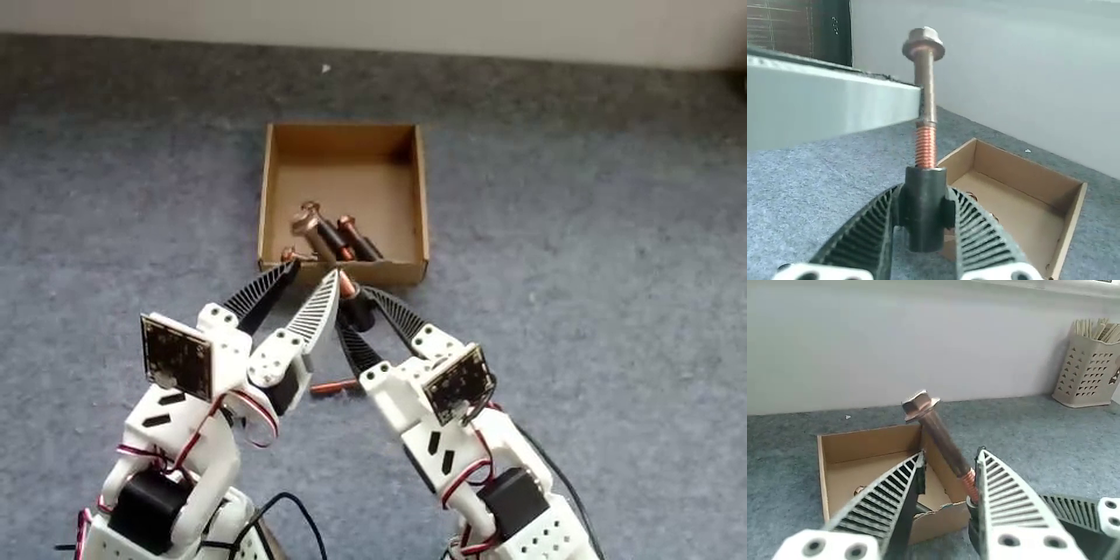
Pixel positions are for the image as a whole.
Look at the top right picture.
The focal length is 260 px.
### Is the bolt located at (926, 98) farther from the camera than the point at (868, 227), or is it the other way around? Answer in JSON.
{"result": "bolt located at (926, 98)"}

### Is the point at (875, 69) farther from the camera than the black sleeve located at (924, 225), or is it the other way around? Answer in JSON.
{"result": "point at (875, 69)"}

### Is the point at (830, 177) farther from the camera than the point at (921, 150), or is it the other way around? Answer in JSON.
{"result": "point at (830, 177)"}

